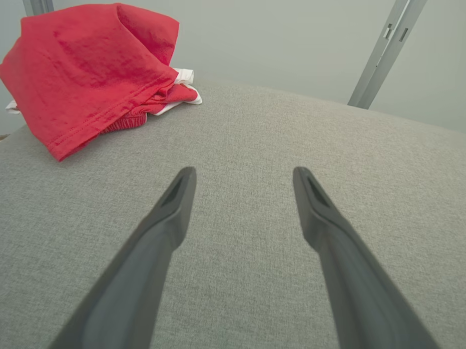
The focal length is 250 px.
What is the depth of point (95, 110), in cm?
27.0
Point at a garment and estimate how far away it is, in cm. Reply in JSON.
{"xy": [88, 74], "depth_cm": 26.8}
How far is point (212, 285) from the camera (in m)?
0.192
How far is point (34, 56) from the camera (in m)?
0.233
